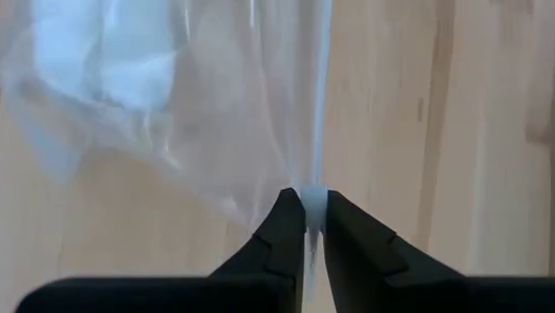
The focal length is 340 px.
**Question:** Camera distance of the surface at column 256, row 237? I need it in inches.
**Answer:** Roughly 2.9 in

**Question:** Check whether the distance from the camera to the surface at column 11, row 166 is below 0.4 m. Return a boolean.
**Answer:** True

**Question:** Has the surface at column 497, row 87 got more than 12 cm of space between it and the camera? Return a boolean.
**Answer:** True

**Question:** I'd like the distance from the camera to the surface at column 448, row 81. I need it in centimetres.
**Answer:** Roughly 24.4 cm

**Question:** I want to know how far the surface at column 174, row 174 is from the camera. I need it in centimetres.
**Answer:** Roughly 19.9 cm

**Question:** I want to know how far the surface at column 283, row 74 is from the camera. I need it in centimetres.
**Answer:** Roughly 21.6 cm

